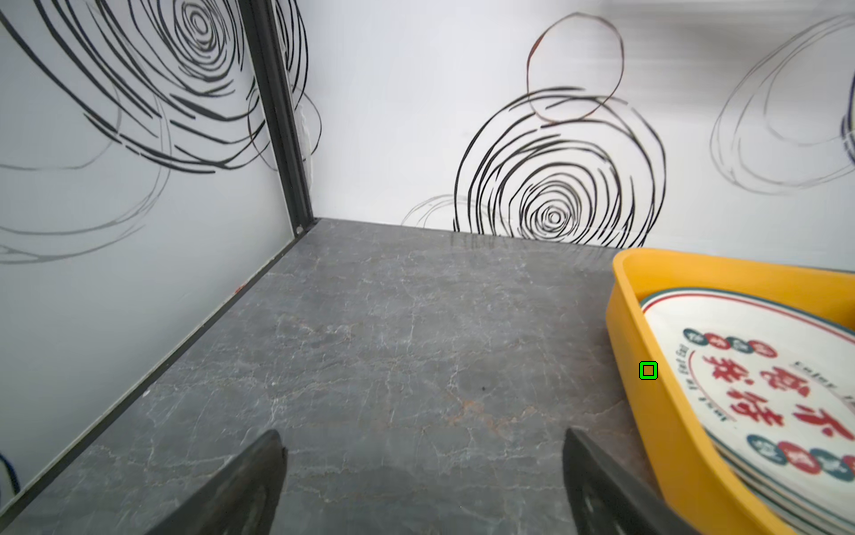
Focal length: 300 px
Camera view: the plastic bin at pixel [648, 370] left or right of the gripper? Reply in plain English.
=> I'd say right.
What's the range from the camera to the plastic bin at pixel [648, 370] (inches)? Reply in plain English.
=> Close to 7.6 in.
